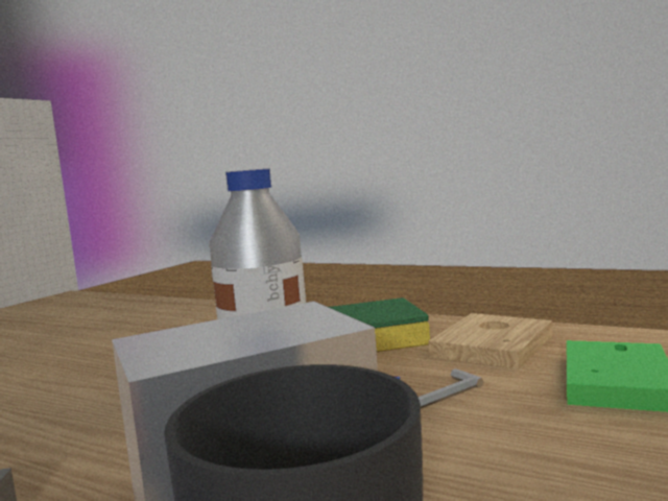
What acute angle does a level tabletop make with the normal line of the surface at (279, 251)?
About 0 deg
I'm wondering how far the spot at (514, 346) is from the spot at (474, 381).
About 2 inches
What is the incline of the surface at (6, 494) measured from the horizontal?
About 90 deg
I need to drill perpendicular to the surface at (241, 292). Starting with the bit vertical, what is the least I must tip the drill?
About 90 deg
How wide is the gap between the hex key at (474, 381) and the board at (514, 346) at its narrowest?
About 1 inch
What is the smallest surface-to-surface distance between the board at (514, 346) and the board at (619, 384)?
About 1 inch
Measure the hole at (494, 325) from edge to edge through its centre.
About 1 inch
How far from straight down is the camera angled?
About 82 deg
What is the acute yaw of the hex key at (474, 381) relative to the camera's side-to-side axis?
About 34 deg
